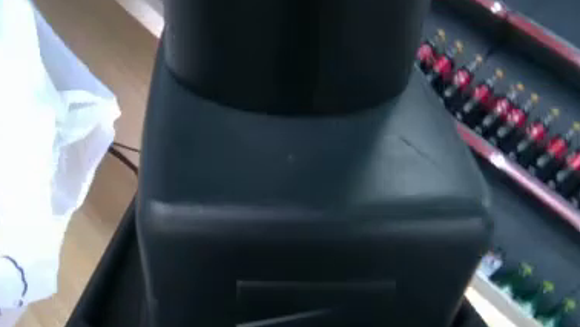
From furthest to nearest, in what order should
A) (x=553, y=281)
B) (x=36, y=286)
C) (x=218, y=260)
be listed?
(x=553, y=281) > (x=36, y=286) > (x=218, y=260)

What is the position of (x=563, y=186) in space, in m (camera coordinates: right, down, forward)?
(0.811, 0.074, 1.619)

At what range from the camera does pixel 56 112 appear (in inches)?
10.66

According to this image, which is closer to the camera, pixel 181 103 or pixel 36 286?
pixel 181 103

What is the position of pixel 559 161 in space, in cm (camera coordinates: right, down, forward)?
(79.9, 0.1, 162.7)

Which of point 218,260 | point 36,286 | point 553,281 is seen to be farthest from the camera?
point 553,281

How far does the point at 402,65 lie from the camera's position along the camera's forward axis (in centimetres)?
6.5

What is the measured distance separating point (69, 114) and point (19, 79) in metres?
0.037

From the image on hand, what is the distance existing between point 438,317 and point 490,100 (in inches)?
68.74

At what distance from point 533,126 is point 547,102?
0.291ft

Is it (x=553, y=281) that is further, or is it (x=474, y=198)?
(x=553, y=281)

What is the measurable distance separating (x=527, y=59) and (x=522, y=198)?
1.524 feet

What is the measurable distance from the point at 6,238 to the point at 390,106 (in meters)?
0.226

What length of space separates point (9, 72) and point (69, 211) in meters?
0.088

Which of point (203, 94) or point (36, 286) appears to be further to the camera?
point (36, 286)

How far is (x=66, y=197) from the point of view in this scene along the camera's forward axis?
262mm

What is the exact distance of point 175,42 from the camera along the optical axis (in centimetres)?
6.2

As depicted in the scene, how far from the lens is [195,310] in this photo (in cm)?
5.5

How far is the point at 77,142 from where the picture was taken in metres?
0.288

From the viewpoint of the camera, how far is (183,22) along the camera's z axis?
0.060 metres

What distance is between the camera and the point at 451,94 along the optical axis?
5.732 ft

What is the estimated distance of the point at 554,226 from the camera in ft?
5.827

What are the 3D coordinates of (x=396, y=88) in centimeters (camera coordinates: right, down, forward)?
(1.3, -0.9, 6.6)
